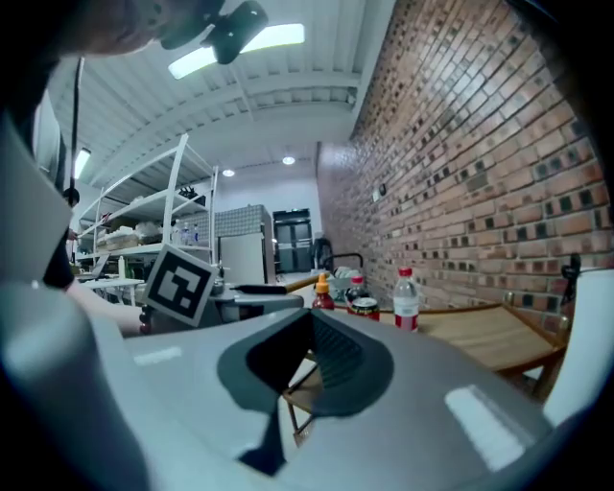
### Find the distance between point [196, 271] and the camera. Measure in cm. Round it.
12 cm

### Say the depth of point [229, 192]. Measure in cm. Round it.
604 cm

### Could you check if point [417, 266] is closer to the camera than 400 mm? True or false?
False

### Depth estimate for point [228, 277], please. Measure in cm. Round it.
238 cm

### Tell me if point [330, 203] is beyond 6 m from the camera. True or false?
False

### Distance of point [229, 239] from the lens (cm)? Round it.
246 cm

